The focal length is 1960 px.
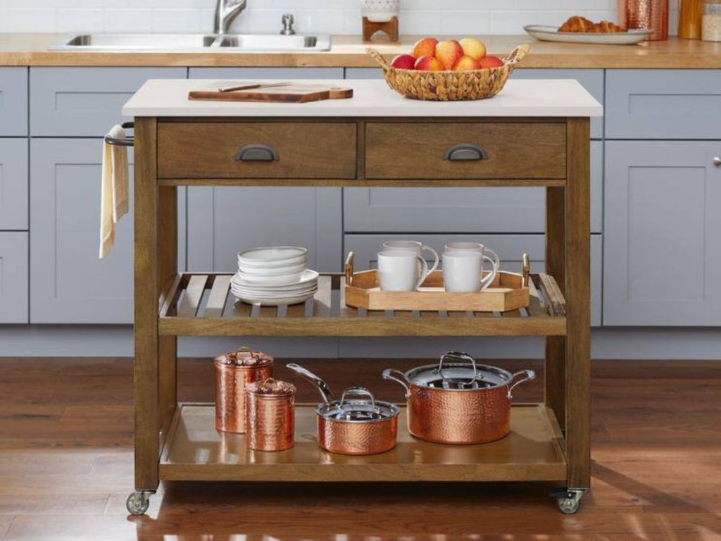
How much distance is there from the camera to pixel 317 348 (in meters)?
6.36

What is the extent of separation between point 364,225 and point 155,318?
1881 mm

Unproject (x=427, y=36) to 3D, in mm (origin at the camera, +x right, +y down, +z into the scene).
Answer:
(239, -833, 6959)

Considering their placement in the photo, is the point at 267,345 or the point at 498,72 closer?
the point at 498,72

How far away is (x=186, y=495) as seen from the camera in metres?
4.56

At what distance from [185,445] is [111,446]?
19.8 inches

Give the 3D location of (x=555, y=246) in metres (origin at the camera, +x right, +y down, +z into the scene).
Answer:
(0.48, -0.06, 4.82)

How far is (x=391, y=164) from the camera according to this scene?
424 centimetres

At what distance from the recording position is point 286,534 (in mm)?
4255

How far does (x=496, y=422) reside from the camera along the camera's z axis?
4.61 m

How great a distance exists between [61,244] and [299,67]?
3.09 feet

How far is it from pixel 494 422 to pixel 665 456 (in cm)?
59

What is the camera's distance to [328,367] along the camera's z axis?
6197mm

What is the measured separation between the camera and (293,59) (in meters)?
5.95

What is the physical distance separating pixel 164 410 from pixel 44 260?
153cm

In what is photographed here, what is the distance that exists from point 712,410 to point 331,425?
150 centimetres

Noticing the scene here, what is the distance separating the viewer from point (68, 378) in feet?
19.7

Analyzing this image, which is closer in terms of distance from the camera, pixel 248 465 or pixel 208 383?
pixel 248 465

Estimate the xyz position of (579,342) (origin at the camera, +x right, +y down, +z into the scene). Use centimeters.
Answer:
(48, 16, 433)

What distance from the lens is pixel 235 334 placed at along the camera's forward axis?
172 inches
